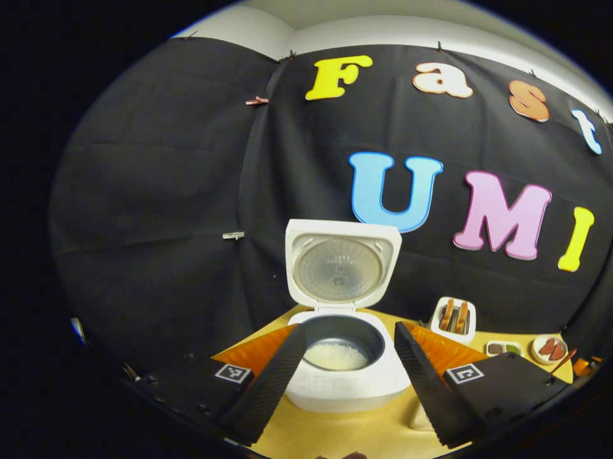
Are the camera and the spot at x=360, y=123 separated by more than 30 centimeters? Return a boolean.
true
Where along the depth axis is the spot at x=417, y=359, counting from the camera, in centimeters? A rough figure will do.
8
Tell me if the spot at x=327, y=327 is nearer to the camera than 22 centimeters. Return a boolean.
false
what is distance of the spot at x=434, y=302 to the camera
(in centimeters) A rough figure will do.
59
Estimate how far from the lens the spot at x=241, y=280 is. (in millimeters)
948
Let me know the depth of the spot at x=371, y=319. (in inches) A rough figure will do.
17
